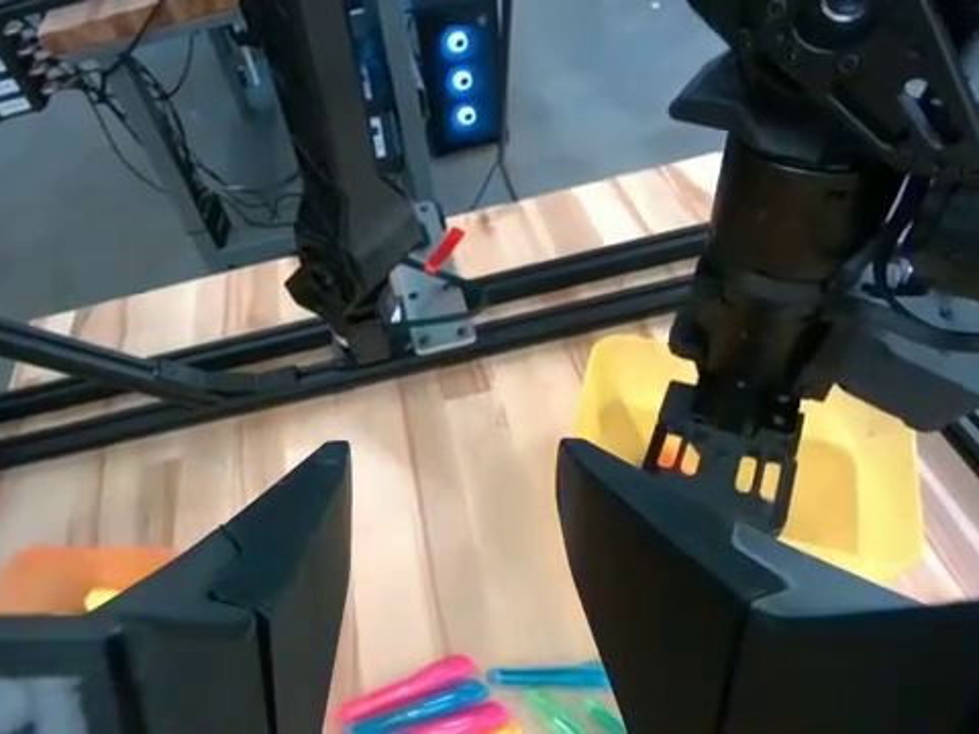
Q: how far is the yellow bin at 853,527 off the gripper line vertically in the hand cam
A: down 7.2in
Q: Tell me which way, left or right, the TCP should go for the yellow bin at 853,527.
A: right
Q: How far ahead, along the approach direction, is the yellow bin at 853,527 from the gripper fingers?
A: 9.8in
